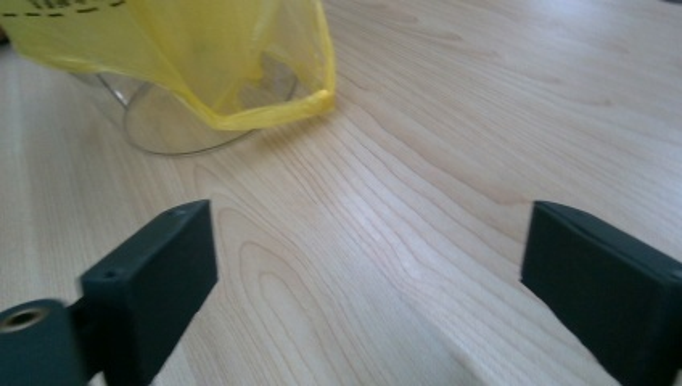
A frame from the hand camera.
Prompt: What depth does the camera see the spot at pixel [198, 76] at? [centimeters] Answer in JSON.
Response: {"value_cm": 20.3}

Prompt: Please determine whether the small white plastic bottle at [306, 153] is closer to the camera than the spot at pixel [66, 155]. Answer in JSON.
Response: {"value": null}

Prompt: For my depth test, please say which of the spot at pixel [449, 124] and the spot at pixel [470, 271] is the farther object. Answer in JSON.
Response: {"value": "spot at pixel [449, 124]"}

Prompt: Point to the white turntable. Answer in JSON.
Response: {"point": null}

